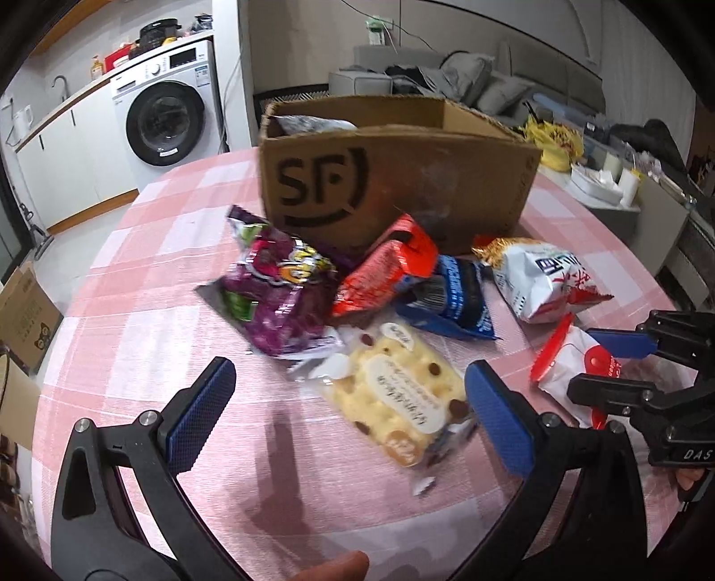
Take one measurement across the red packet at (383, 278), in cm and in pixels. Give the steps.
Real size ≈ 7.4 cm
Edges: (347, 317), (426, 234)
Size in pixels = √((426 - 347)² + (317 - 234)²) = 115 px
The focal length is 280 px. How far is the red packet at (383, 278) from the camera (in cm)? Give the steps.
Distance from the camera = focal length · real size / size in pixels = 280 · 7.4 / 115 = 18.0 cm
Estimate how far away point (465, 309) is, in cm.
16.9
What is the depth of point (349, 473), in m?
0.129
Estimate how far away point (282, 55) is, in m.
1.647
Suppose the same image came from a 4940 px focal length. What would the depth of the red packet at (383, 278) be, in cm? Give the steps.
Distance from the camera = focal length · real size / size in pixels = 4940 · 7.4 / 115 = 317.9 cm
